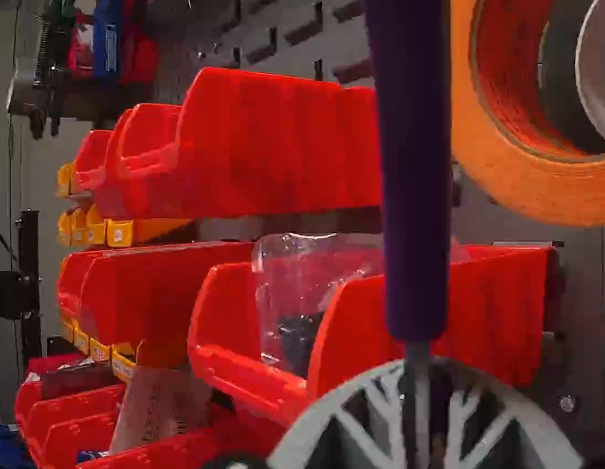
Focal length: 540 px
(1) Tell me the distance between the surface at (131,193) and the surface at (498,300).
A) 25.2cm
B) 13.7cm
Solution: A)
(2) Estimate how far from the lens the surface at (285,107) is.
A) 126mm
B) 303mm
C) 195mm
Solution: B)
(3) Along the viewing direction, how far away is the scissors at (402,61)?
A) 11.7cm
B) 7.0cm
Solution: B)
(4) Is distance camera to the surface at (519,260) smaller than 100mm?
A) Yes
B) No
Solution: B)
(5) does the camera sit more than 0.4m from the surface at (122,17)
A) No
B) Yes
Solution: B)
